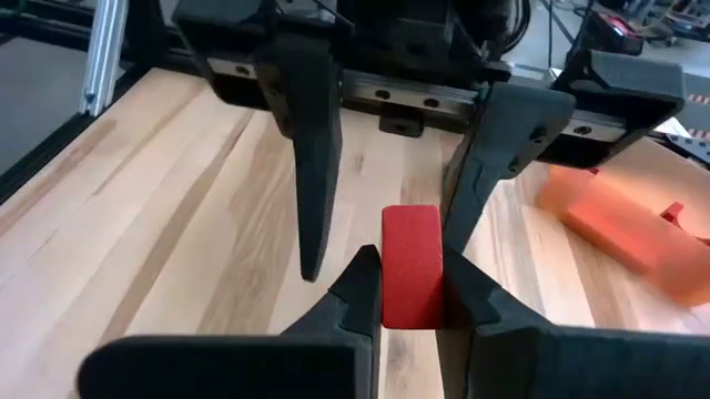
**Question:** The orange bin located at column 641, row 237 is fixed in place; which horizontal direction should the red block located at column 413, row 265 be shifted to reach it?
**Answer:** Right.

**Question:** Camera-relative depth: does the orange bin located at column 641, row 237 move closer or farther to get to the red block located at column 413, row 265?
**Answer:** Closer.

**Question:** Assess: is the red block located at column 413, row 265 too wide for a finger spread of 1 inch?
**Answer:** Nope.

